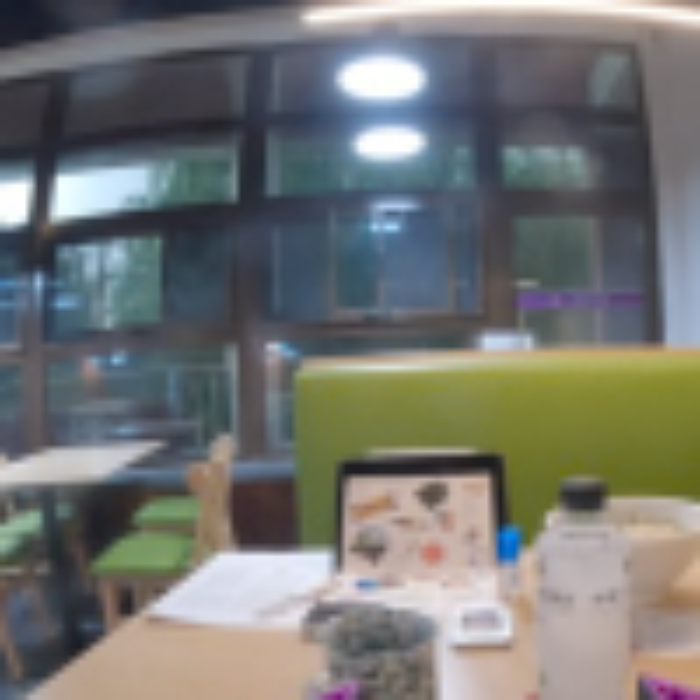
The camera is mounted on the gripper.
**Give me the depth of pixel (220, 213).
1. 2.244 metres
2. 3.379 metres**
2. 3.379 metres

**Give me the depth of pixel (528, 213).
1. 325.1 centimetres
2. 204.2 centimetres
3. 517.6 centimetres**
1. 325.1 centimetres

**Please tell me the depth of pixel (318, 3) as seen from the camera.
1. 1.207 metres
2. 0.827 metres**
1. 1.207 metres

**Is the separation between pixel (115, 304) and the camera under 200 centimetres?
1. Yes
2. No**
2. No

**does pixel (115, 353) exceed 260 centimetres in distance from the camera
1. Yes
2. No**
1. Yes

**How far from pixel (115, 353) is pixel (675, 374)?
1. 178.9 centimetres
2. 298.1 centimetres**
2. 298.1 centimetres

